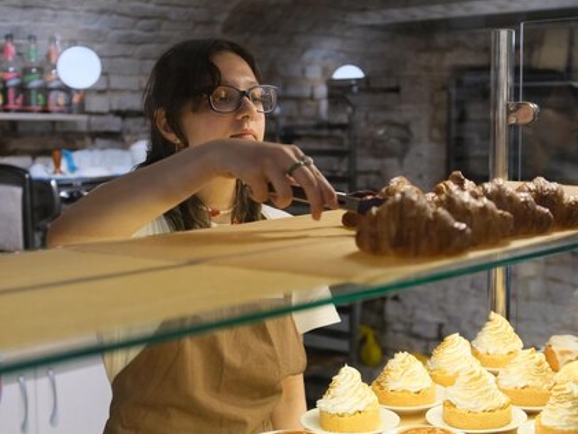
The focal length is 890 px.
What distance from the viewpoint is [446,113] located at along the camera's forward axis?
6.31 meters

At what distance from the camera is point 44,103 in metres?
5.26

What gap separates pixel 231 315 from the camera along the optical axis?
0.73 m

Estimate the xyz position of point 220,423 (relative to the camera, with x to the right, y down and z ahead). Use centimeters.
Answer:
(-13, 39, 167)

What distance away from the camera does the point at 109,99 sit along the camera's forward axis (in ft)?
19.1

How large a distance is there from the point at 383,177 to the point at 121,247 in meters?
5.59

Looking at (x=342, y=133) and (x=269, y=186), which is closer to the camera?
(x=269, y=186)

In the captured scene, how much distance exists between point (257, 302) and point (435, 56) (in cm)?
580

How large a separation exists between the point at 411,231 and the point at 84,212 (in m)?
0.52

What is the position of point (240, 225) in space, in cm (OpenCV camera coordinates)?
(-7, 1, 123)

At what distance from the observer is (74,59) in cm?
533

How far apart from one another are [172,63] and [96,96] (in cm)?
401

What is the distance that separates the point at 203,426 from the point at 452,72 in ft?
16.4

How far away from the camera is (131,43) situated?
579cm

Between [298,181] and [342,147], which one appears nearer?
[298,181]

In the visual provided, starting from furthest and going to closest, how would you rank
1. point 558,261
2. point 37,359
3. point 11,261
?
point 558,261
point 11,261
point 37,359

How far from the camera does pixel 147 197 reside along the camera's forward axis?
1.23m

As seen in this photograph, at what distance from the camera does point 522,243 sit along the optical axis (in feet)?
3.68

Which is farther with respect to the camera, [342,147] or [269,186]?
[342,147]

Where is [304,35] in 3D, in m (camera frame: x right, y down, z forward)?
(0.12, -1.40, 6.84)

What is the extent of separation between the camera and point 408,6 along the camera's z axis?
6.66 metres

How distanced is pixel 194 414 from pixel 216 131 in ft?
1.90

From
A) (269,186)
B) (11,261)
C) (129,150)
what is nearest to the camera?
(11,261)
